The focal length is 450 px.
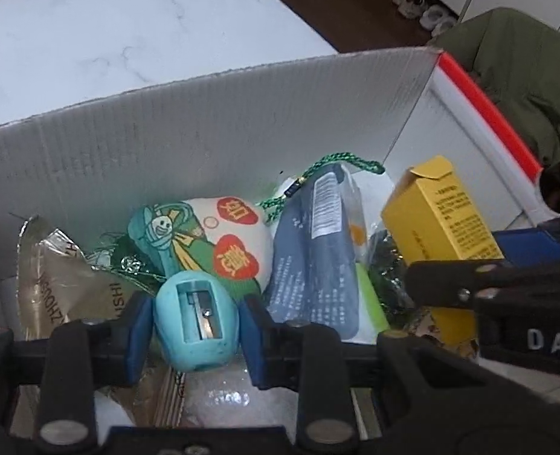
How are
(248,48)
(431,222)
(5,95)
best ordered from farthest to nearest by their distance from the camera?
(248,48), (5,95), (431,222)

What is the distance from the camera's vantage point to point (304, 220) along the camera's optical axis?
22.9cm

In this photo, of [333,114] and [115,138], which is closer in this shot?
[115,138]

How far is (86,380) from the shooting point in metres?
0.073

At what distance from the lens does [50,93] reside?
30.0 centimetres

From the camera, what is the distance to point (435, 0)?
188.6 cm

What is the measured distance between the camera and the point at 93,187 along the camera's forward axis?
0.656 feet

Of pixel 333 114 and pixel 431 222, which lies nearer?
pixel 431 222

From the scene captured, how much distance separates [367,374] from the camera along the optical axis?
3.87 inches

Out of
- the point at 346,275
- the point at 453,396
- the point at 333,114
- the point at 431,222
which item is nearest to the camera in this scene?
the point at 453,396

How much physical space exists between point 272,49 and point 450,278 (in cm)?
29.2

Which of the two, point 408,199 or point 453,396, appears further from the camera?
point 408,199

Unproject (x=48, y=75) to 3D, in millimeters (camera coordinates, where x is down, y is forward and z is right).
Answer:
(-120, 309, -181)

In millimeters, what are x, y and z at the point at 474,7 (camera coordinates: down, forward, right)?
(-917, 1665, 888)

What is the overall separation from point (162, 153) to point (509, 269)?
0.517 ft

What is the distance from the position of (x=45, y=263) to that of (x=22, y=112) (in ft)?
0.522

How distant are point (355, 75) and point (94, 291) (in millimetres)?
171

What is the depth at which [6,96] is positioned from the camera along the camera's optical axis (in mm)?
289

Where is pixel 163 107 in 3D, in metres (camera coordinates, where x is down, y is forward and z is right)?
(-0.052, 0.185, -0.049)

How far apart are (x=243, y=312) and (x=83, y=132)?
3.95 inches

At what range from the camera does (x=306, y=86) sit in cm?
21.9

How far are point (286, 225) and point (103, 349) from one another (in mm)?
144

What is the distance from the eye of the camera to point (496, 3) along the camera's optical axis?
1564 mm
